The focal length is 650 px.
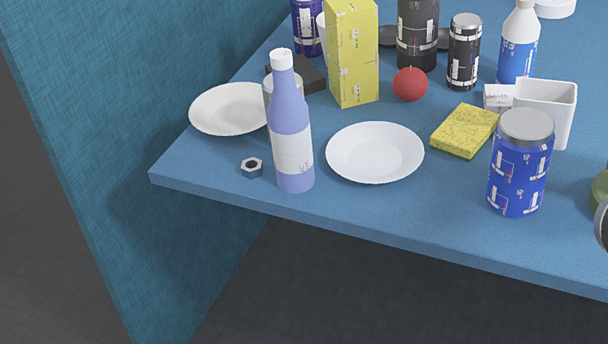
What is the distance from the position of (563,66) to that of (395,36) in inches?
12.91

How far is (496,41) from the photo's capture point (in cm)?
128.9

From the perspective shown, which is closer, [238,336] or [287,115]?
[287,115]

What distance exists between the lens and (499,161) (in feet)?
2.87

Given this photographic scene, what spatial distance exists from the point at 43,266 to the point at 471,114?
1481mm

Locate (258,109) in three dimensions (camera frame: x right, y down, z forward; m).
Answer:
(-0.083, -0.112, 1.173)

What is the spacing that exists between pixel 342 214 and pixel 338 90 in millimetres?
280

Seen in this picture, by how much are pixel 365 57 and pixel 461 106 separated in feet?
0.60

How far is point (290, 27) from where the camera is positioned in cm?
140.2

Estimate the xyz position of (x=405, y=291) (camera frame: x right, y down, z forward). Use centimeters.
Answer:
(28.5, 33.6, 181.6)

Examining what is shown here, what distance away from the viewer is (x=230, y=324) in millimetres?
1782

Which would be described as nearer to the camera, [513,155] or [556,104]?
[513,155]

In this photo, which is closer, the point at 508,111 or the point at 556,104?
the point at 508,111

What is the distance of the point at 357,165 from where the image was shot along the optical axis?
1.03 m

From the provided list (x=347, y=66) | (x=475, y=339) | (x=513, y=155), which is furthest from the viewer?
(x=475, y=339)

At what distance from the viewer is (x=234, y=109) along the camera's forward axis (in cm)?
118.1

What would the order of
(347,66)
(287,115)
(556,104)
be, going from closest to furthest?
(287,115) → (556,104) → (347,66)

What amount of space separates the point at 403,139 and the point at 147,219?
2.167 feet

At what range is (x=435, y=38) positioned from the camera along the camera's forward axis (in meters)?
1.19

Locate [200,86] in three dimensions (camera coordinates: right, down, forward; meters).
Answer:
(-0.245, -0.202, 1.532)

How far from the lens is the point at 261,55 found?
4.345 ft

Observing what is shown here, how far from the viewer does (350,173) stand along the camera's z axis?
3.316 feet

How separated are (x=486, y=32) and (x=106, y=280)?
94.5 cm
